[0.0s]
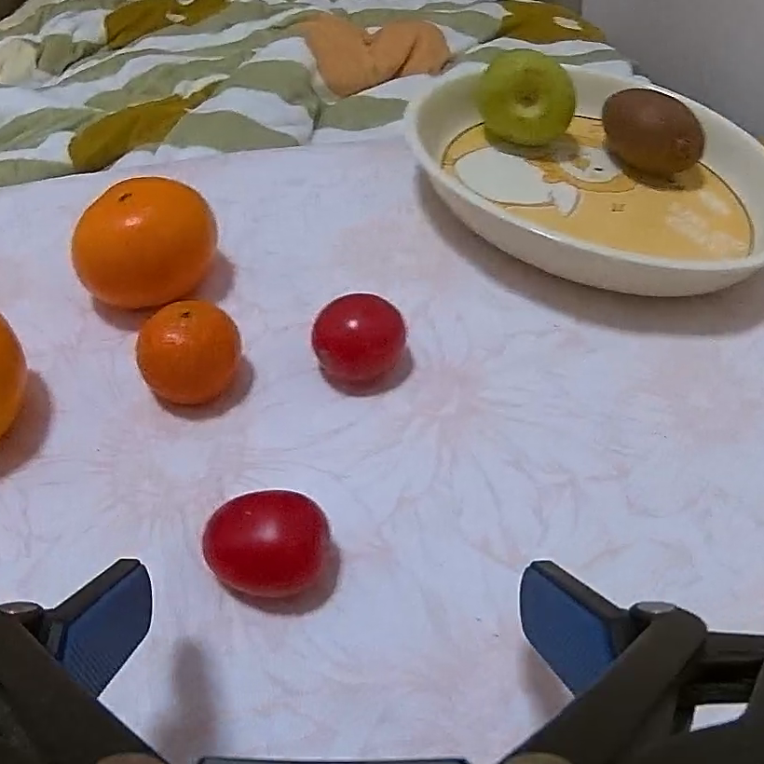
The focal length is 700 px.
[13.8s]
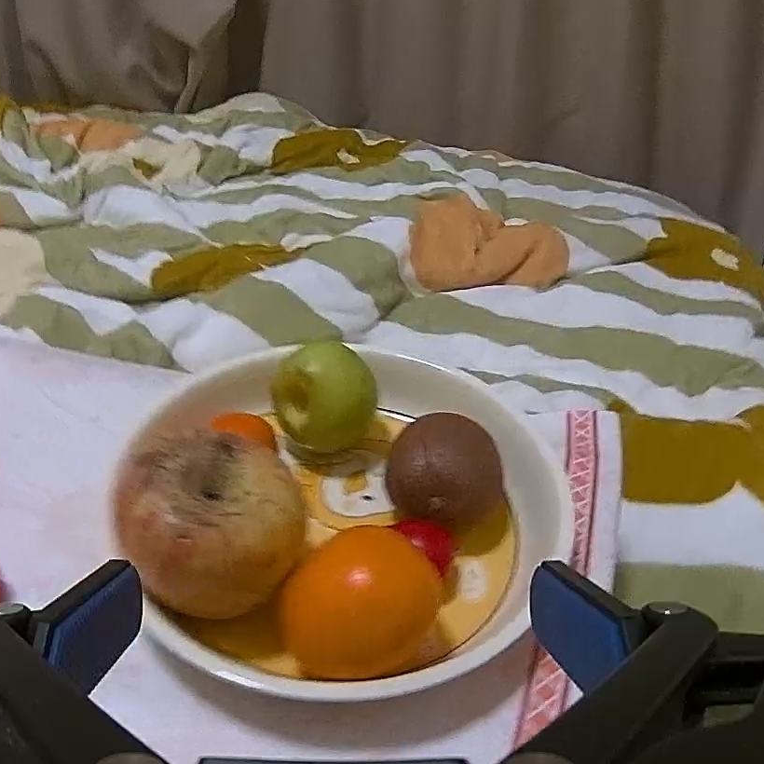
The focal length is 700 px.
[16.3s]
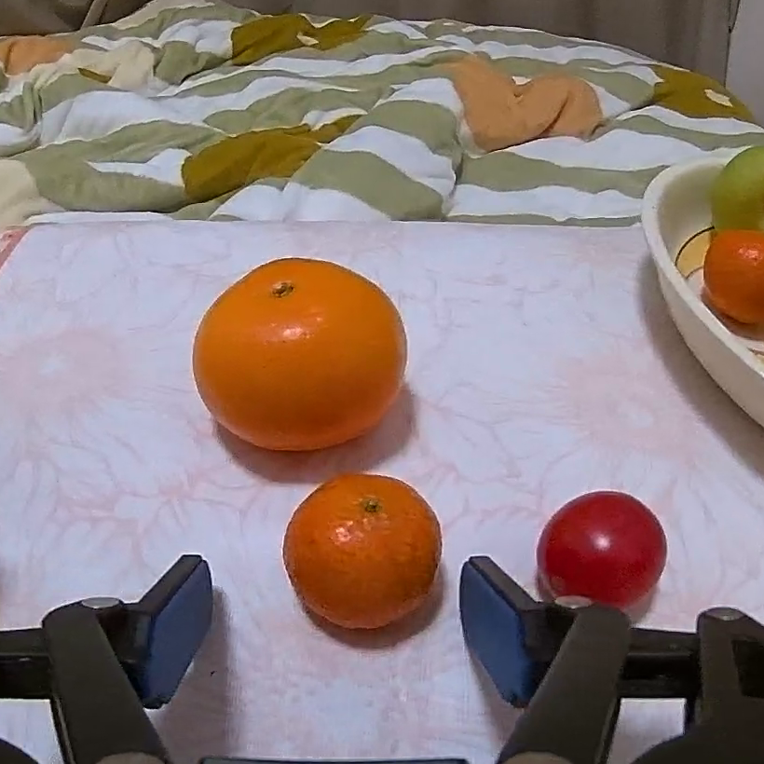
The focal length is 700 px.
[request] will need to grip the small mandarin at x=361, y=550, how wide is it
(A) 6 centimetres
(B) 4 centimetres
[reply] (B) 4 centimetres
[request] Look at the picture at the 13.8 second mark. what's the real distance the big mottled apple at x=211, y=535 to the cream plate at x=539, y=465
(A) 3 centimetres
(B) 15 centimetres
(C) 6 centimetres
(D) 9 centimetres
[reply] (B) 15 centimetres
